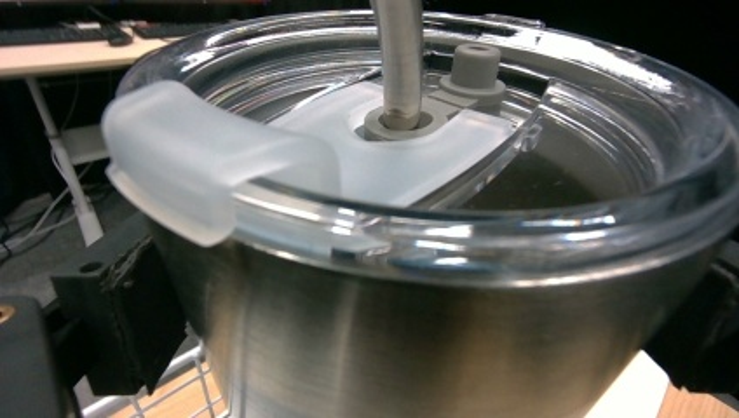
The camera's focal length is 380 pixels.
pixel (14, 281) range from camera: 137 centimetres
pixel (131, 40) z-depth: 137 centimetres
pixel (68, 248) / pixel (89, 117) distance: 61 centimetres
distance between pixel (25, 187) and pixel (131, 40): 88 centimetres
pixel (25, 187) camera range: 166 centimetres
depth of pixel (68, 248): 152 centimetres
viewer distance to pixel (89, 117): 171 centimetres
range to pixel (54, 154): 149 centimetres
